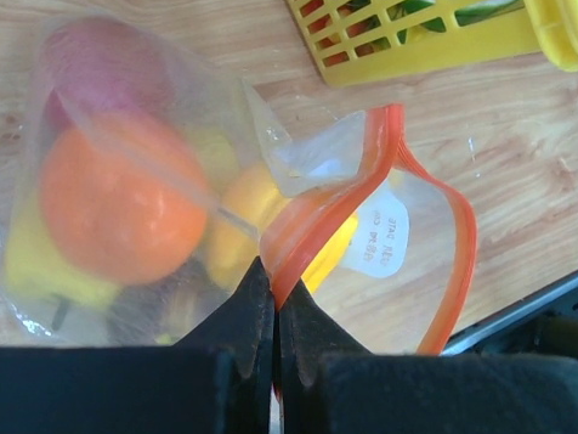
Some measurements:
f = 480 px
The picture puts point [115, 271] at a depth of 11.7 inches.
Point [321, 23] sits 14.3 inches from the camera.
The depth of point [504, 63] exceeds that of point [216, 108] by 5.6 inches.
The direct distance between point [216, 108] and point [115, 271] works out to 5.6 inches.
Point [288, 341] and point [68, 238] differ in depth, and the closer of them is point [288, 341].
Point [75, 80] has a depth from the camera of 12.1 inches.
